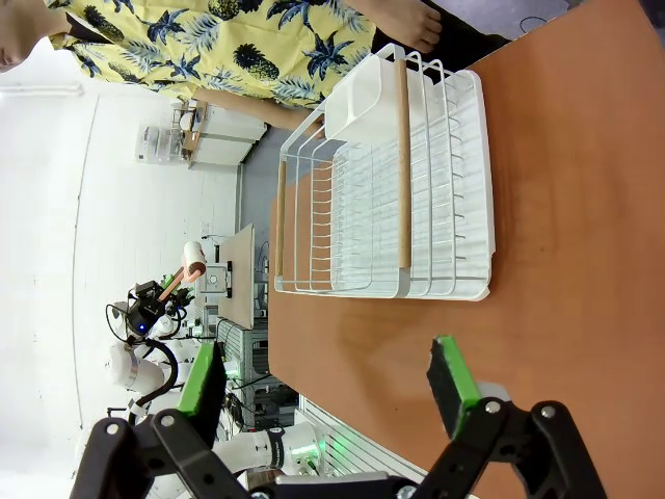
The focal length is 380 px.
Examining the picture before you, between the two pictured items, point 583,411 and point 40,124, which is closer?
point 583,411

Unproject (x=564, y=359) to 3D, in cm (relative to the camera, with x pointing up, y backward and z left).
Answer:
(-10.7, -33.2, -24.2)

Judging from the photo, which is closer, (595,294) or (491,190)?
(595,294)

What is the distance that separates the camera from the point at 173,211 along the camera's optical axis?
3.41 meters

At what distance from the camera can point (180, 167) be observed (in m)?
3.46

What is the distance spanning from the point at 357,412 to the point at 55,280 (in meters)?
3.28

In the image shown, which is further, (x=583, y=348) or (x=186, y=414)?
(x=583, y=348)

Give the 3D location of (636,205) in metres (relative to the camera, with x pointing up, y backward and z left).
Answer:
(0.048, -0.267, -0.282)

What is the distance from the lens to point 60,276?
277.7cm

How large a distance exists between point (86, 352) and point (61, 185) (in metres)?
1.56

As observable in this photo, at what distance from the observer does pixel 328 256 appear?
84.9cm

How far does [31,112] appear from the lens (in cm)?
265.1

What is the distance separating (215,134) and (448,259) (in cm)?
311.2

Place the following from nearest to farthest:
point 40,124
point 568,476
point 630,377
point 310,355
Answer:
1. point 568,476
2. point 630,377
3. point 310,355
4. point 40,124

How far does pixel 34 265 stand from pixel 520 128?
145.62 inches

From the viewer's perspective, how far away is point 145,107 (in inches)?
129.45

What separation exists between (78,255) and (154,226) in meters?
0.79

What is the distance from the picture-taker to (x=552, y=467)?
2.93 inches

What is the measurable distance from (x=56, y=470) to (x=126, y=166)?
10.098 ft

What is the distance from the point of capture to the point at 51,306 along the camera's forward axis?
2705 mm

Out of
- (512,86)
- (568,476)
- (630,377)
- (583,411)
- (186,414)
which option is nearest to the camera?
(568,476)

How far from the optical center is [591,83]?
0.30 m

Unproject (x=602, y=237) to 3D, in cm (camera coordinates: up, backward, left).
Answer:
(1.9, -30.2, -26.3)
